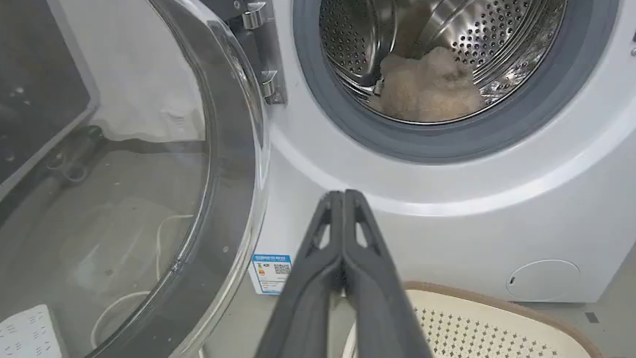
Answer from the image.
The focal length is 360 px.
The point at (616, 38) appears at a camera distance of 349 mm.
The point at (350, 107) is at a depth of 450 mm.
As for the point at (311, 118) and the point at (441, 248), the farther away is the point at (441, 248).
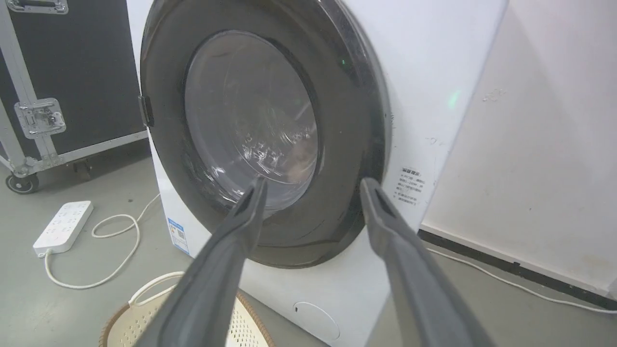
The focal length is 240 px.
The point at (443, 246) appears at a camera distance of 869 mm.
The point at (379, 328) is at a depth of 602 mm.
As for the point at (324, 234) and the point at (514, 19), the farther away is the point at (514, 19).
